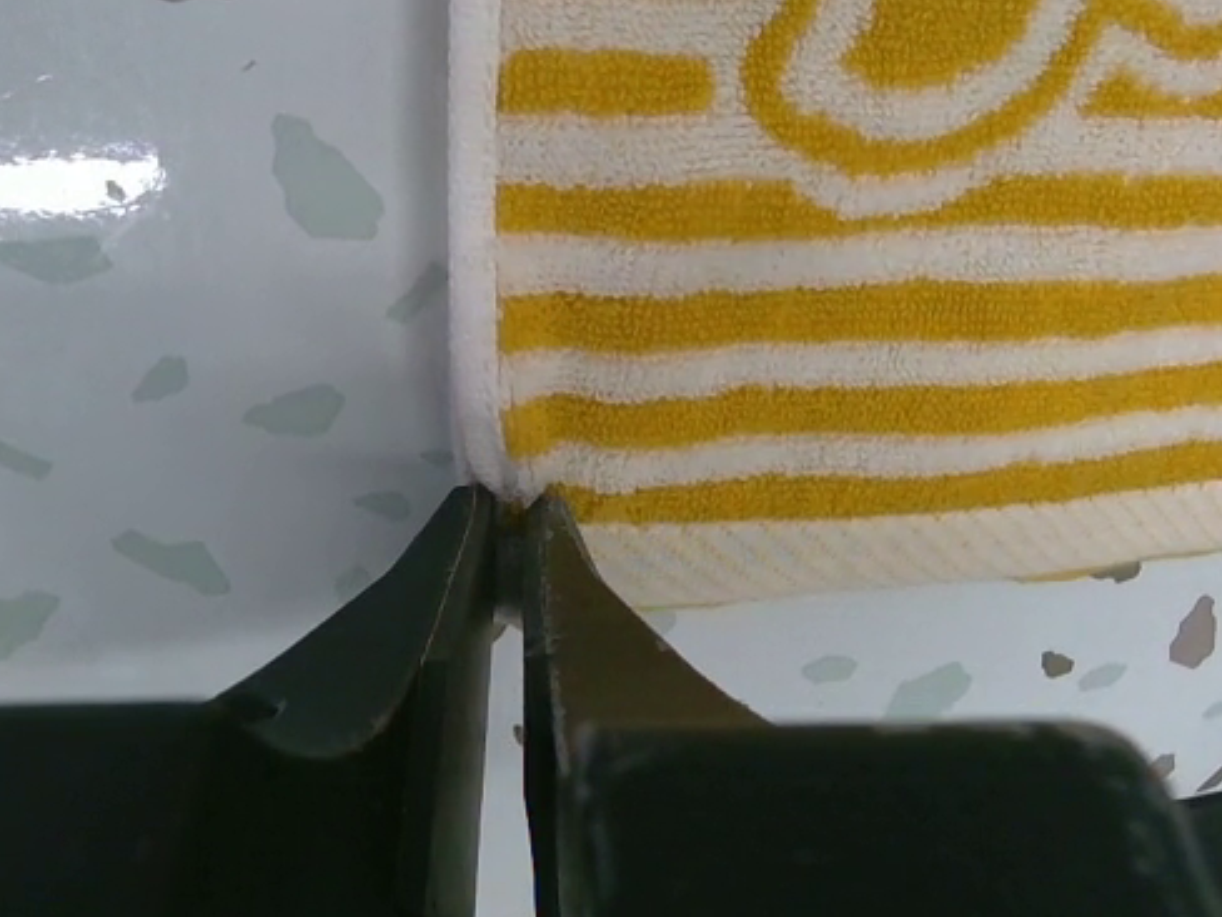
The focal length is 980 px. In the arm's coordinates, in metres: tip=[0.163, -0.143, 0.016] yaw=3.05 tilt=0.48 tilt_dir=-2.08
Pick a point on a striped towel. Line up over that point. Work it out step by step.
Striped towel: pixel (900, 78)
Where the gripper would land: (502, 491)
Error right in the image ≈ 0.058 m
Error up in the image ≈ 0.063 m
Image right, in the arm's axes = (cos(yaw), sin(yaw)) = (cos(3.05), sin(3.05)) = (-0.996, 0.091)
Image up, in the arm's axes = (-sin(yaw), cos(yaw)) = (-0.091, -0.996)
Move = error right * image right + error up * image up = 0.058 * (-0.996, 0.091) + 0.063 * (-0.091, -0.996) = (-0.064, -0.057) m
New position = tip + move = (0.163, -0.143) + (-0.064, -0.057) = (0.099, -0.200) m
Distance to move = sqrt((-0.064)^2 + (-0.057)^2) = 0.086 m
Lined up to begin with (within 0.02 m)? 0.086 >= 0.02, so no
